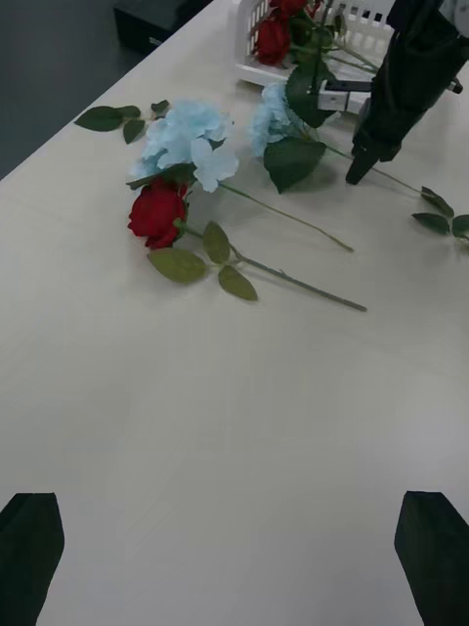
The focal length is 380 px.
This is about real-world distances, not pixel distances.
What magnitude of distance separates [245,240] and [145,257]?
0.134 meters

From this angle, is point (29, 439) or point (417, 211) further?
point (417, 211)

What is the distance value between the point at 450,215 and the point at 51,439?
1.986 ft

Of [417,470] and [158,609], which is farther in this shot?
[417,470]

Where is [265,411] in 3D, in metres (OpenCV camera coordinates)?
(0.034, 0.101, 0.395)

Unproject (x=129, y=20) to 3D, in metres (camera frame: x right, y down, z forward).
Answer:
(-0.543, -1.550, 2.000)

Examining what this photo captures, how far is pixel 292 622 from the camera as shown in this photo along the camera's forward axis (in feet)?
1.006

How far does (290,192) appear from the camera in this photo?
57.0 cm

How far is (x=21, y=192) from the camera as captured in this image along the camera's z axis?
520 millimetres

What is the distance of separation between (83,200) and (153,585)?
0.456m

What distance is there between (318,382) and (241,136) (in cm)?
43.2

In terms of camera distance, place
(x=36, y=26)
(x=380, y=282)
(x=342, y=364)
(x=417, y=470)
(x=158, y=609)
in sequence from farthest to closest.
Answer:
(x=36, y=26) > (x=380, y=282) > (x=342, y=364) > (x=417, y=470) > (x=158, y=609)

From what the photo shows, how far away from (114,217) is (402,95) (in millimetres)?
388

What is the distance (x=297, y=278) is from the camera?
0.487 meters

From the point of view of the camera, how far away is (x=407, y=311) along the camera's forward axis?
47.7 cm

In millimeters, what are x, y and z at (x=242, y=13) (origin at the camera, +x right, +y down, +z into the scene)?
(18, -518, 653)

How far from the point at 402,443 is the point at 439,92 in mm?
402

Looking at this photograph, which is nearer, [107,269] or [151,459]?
[151,459]

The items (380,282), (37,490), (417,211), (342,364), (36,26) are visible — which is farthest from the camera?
(36,26)

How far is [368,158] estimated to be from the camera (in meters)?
0.539

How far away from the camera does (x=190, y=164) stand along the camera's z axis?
450 mm

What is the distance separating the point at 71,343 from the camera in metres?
0.413

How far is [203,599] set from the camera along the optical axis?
309 millimetres
